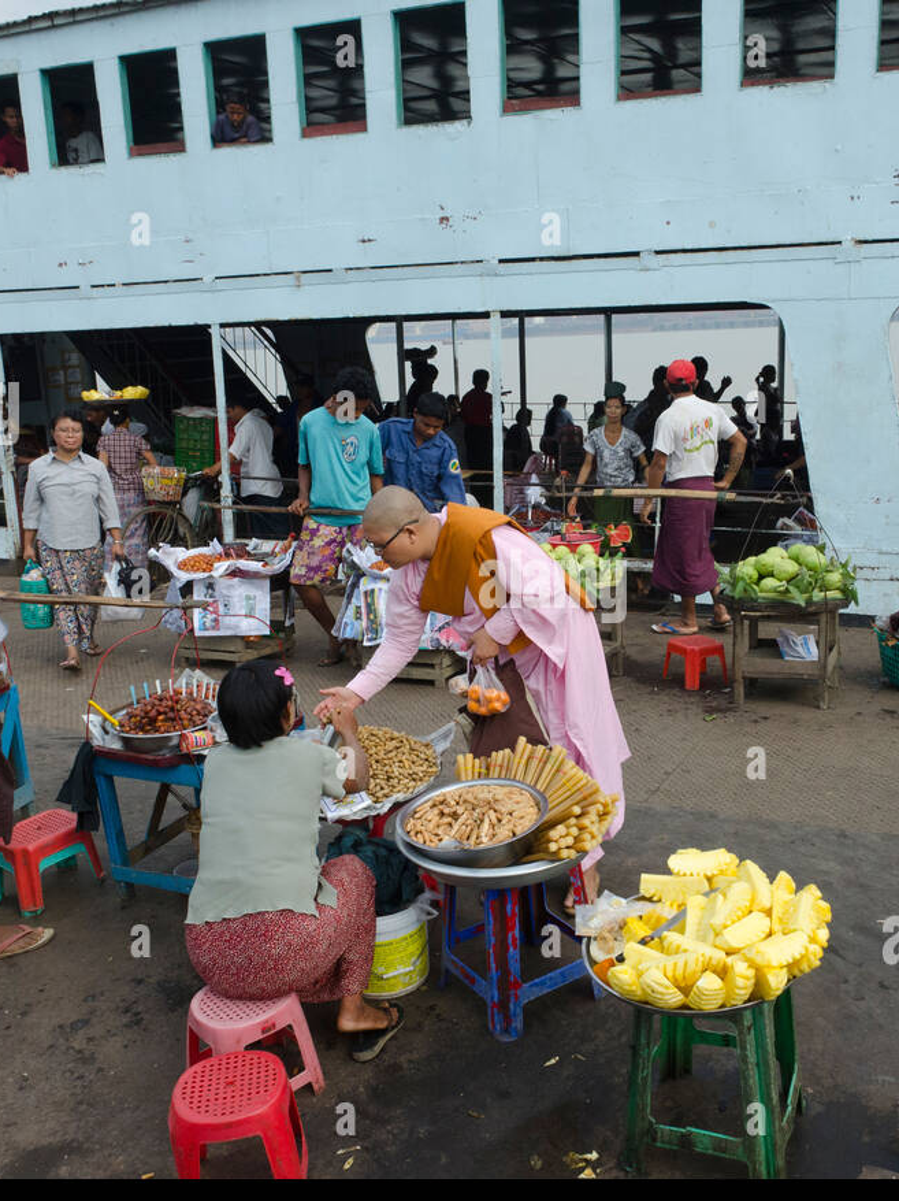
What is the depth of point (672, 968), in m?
2.721
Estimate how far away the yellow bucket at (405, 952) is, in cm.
394.9
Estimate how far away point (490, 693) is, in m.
4.129
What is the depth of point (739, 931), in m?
2.889
